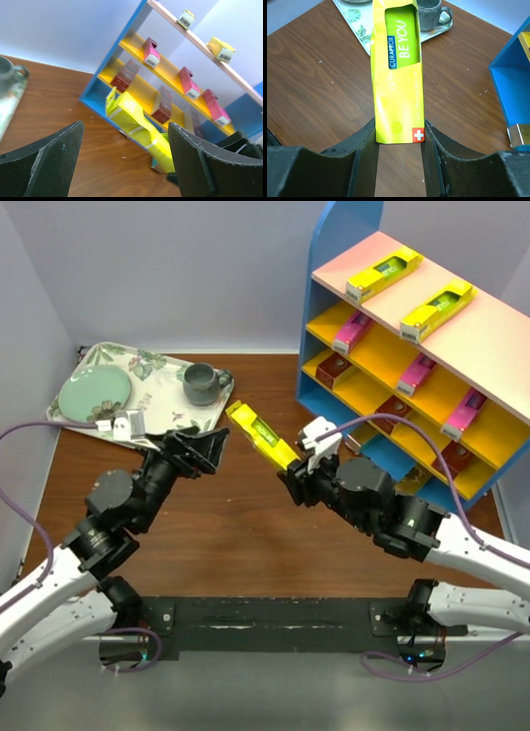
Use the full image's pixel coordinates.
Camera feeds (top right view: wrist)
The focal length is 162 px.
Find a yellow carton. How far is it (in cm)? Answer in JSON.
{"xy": [398, 94], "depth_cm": 12.5}
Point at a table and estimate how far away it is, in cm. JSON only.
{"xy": [316, 82], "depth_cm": 46.0}
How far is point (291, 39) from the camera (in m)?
0.527
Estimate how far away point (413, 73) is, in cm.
13.0
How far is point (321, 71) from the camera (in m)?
0.475
